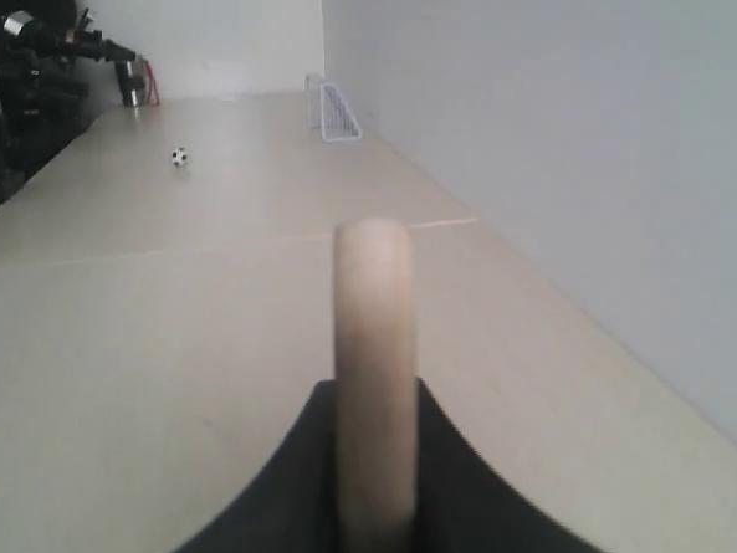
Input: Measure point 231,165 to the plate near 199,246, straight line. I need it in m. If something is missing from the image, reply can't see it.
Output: can't see it
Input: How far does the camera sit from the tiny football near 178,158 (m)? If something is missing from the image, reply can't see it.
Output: 1.20
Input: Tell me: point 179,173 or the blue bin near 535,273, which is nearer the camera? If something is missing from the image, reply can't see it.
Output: can't see it
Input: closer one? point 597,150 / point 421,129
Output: point 597,150
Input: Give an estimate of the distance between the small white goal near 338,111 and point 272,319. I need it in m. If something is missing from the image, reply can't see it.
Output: 0.88
